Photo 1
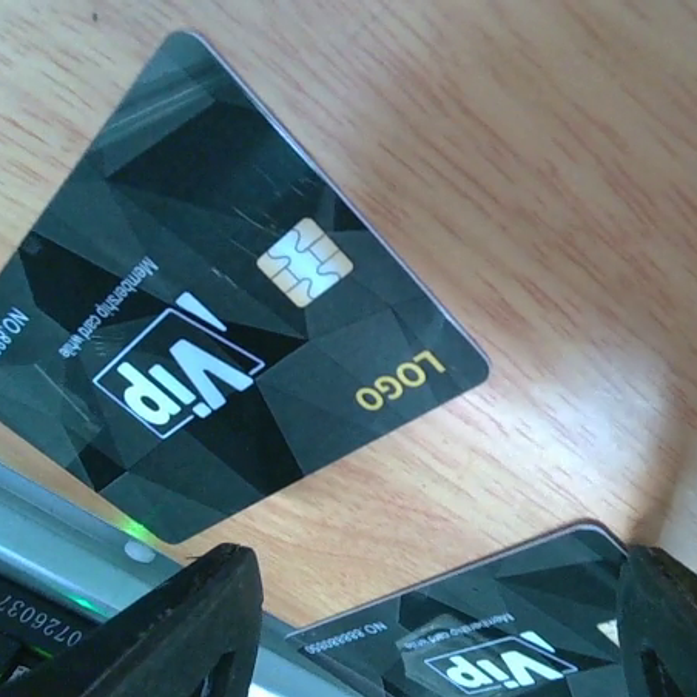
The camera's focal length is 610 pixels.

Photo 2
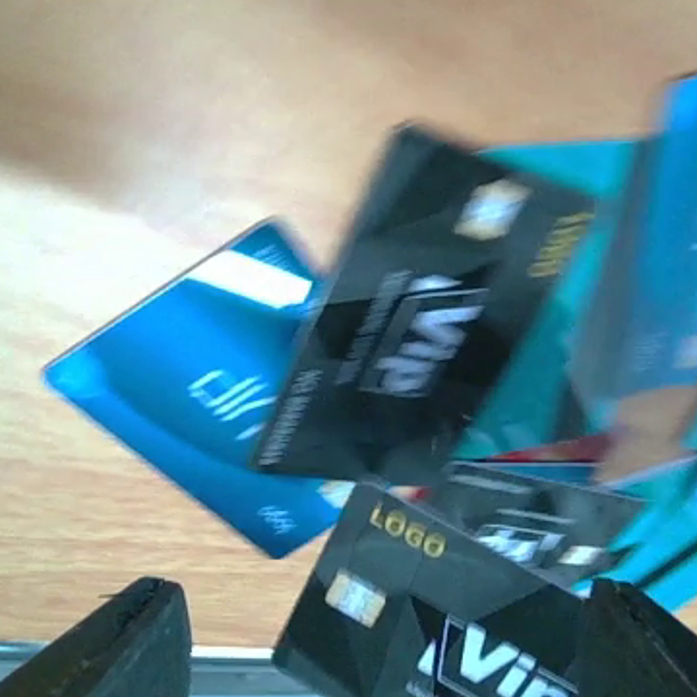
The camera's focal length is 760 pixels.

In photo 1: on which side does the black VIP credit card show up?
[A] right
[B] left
B

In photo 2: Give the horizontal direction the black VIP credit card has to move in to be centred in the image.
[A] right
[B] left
B

